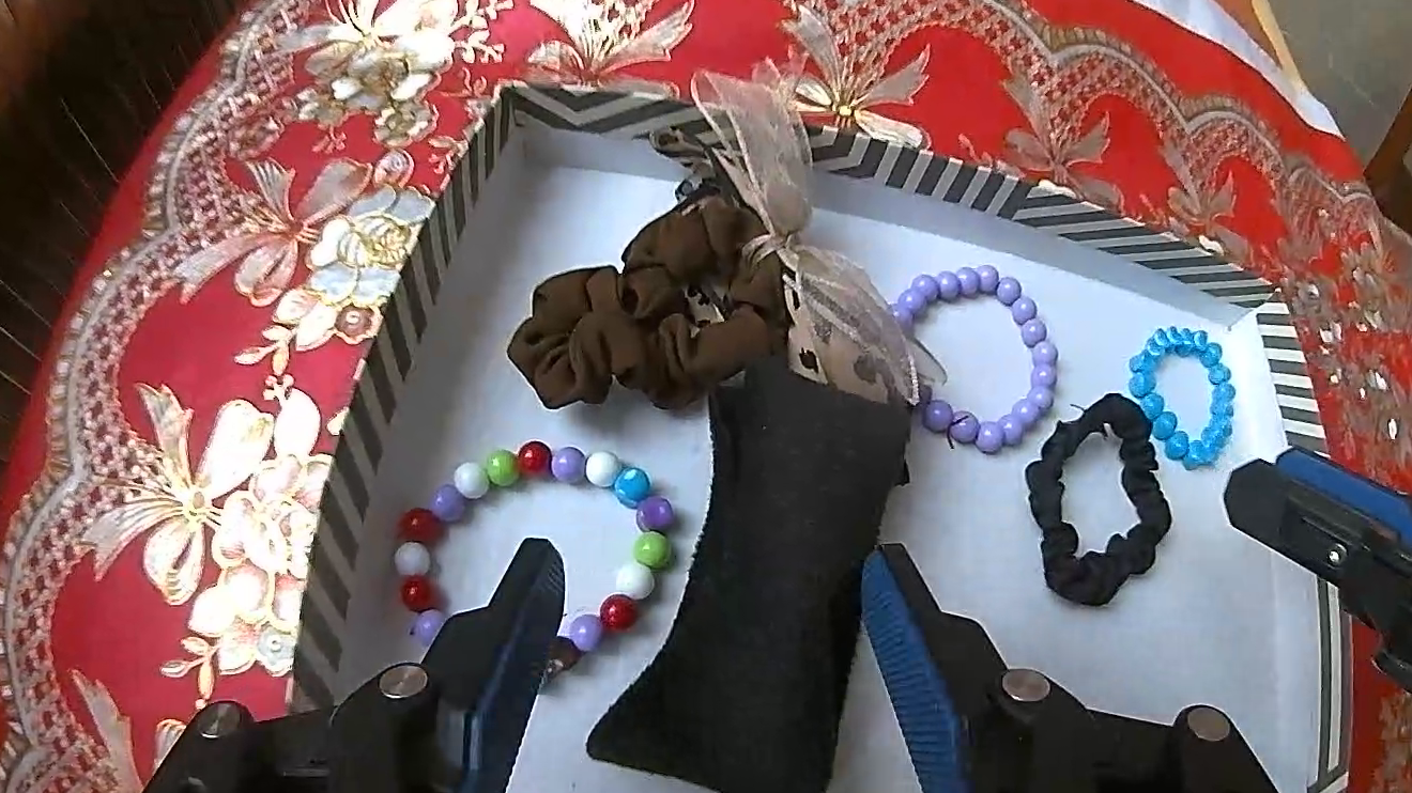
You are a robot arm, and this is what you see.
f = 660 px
Out of the brown scrunchie near (597, 327) and the tray, the one further from the camera is the tray.
In real life, the brown scrunchie near (597, 327) is about 74 millimeters long.
The black scrunchie near (1090, 578) has a depth from the camera of 171 millimeters.
